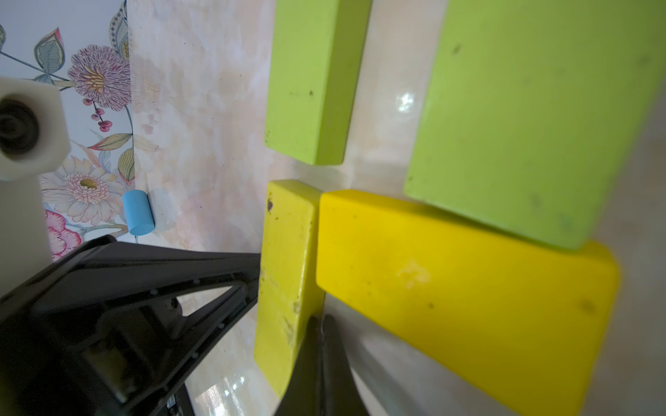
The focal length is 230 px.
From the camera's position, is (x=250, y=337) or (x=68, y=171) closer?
(x=250, y=337)

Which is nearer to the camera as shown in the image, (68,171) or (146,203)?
(146,203)

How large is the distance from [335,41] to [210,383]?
280 mm

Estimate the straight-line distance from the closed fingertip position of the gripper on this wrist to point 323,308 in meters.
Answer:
0.01

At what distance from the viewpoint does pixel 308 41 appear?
2.78 inches

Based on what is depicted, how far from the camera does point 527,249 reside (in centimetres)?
4.1

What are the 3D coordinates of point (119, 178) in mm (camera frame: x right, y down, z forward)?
(-401, -42, 452)

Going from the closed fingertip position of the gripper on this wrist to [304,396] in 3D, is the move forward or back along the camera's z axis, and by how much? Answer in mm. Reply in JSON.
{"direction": "back", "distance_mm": 35}

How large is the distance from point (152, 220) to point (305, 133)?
35.8 centimetres

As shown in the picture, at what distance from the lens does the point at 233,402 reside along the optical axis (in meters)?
0.18

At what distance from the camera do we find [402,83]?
0.07m

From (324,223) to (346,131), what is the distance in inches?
1.19

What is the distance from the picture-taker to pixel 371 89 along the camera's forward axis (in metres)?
0.07

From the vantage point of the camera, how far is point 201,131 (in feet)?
0.57

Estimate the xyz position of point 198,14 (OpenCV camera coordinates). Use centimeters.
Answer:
(-8.7, -12.0, 15.9)

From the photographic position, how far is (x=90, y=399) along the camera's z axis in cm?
7.8

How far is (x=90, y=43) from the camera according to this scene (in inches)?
13.88

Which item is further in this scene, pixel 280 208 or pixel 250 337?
pixel 250 337

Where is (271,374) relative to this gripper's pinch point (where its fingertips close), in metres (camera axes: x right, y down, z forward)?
(-0.024, 0.017, 0.002)

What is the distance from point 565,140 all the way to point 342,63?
0.181ft

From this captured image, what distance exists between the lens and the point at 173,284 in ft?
0.29

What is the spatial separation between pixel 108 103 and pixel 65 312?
1.550ft

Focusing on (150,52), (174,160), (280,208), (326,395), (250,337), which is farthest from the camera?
(150,52)

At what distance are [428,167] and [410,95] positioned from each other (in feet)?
0.08

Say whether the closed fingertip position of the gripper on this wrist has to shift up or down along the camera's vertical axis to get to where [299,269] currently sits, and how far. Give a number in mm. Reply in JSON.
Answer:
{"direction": "up", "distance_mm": 29}

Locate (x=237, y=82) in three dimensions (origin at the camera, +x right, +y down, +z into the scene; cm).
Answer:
(-5.0, -6.2, 13.1)

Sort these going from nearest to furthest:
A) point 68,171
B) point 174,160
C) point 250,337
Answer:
point 250,337, point 174,160, point 68,171
